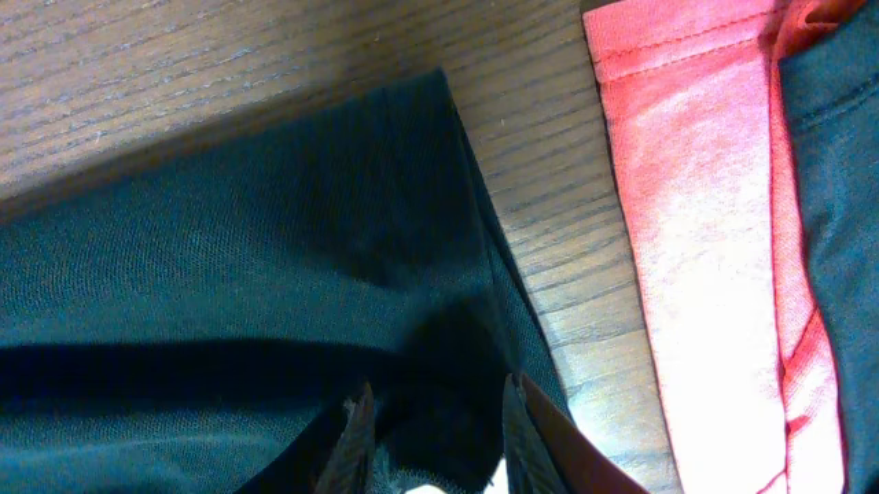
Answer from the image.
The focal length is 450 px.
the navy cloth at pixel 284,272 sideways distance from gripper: 0.042 meters left
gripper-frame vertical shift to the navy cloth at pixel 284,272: 0.013 meters up
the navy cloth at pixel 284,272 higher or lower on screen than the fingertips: higher
